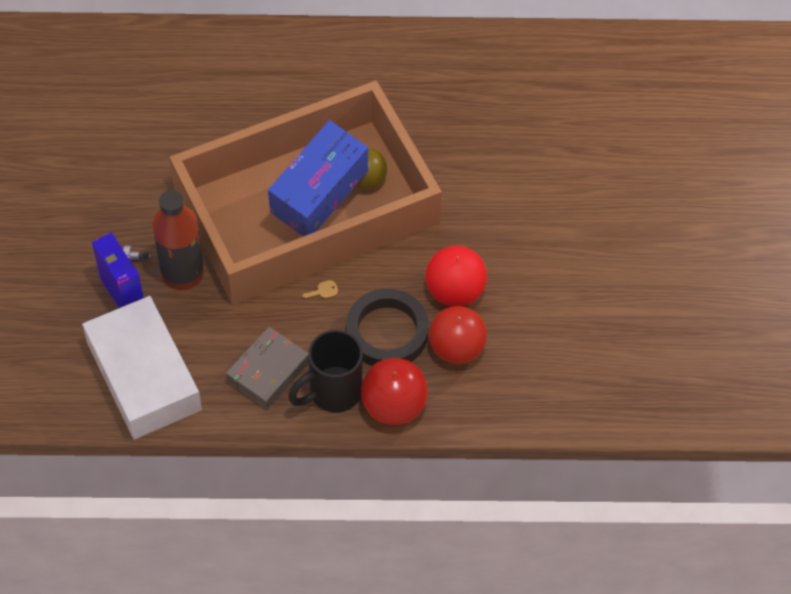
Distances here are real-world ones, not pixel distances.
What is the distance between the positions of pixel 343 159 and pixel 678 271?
0.47 metres

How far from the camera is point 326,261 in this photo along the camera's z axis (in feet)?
7.82

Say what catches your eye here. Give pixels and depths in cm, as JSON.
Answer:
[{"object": "box", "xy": [267, 367], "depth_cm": 229.0}]

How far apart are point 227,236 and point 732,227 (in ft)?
2.21

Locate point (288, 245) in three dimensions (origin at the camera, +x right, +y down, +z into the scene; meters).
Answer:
(-0.137, -0.066, 2.325)

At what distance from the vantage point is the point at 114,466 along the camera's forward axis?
10.525 feet

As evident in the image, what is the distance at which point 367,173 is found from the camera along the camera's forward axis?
95.03 inches

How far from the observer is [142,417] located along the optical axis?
7.307ft

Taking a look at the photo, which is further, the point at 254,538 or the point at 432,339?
the point at 432,339

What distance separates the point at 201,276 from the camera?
2.38 m

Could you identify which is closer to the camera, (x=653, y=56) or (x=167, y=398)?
(x=167, y=398)

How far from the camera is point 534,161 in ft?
8.17

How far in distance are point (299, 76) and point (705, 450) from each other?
77.7 cm

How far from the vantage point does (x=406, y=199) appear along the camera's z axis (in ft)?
7.75

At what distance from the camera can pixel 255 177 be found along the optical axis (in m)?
2.46

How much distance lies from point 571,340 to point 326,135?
411 mm

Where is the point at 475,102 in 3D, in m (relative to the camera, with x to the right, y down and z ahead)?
(0.111, -0.271, 2.539)

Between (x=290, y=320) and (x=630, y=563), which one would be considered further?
(x=290, y=320)
